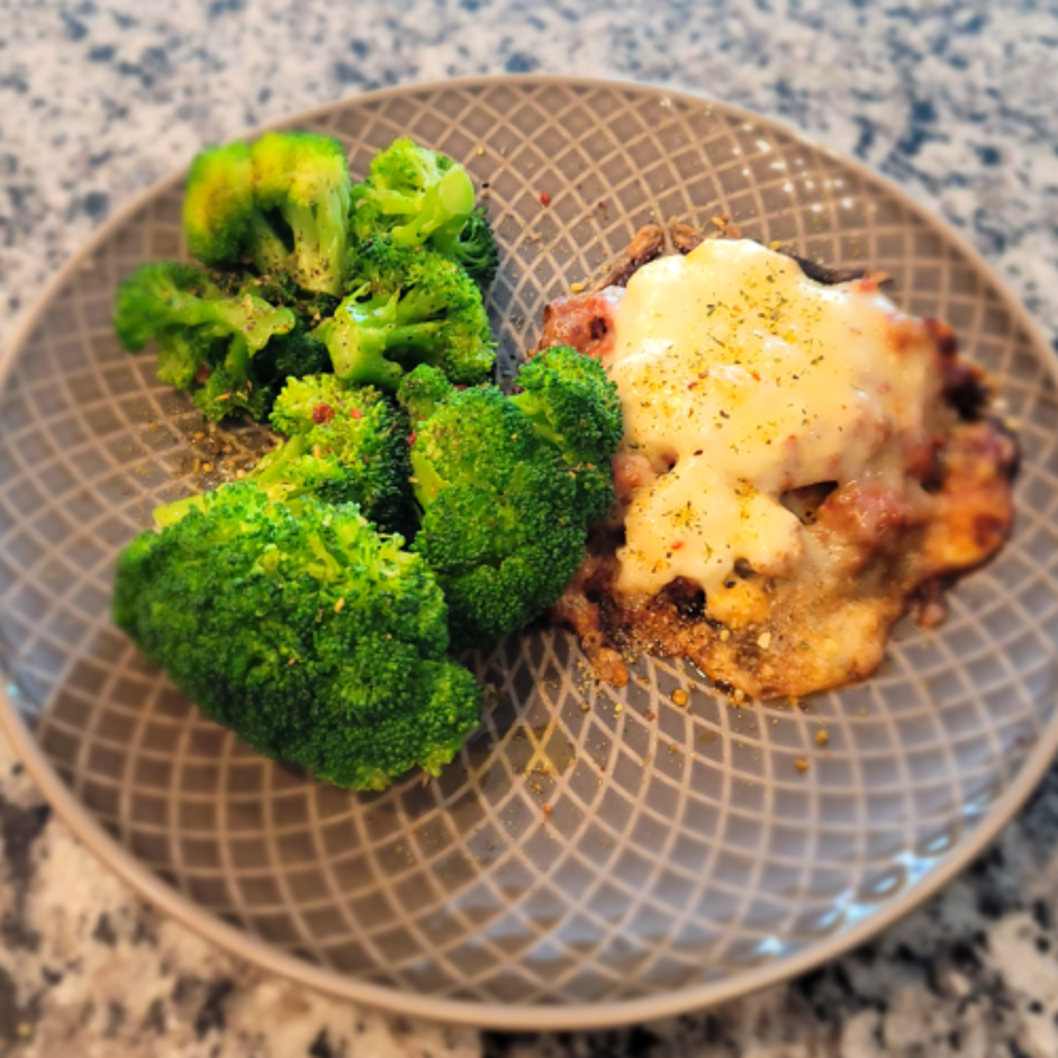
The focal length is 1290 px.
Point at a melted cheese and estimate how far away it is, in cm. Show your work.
Location: (756, 405)
Endpoints: (621, 587), (845, 286)
Size in pixels = √((845 - 621)² + (587 - 286)²) = 375 px
Real size ≈ 8.5 cm
Distance = focal length × real size / size in pixels = 1290 × 8.5 / 375 = 29.2 cm
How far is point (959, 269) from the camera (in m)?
0.300
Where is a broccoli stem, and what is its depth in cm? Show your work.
Location: (318, 244)
Endpoints: (314, 204), (324, 293)
Size in pixels = √((324 - 314)² + (293 - 204)²) = 90 px
Real size ≈ 2.1 cm
Distance = focal length × real size / size in pixels = 1290 × 2.1 / 90 = 30.1 cm
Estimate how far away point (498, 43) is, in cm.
40.6
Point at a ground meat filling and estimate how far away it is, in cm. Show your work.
Location: (841, 532)
Endpoints: (553, 608), (1010, 502)
Size in pixels = √((1010 - 553)² + (608 - 502)²) = 469 px
Real size ≈ 10.7 cm
Distance = focal length × real size / size in pixels = 1290 × 10.7 / 469 = 29.4 cm
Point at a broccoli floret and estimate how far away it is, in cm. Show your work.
Location: (301, 635)
Endpoints: (136, 538), (466, 733)
Size in pixels = √((466 - 136)² + (733 - 538)²) = 383 px
Real size ≈ 7.9 cm
Distance = focal length × real size / size in pixels = 1290 × 7.9 / 383 = 26.6 cm
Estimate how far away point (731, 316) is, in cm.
30.2
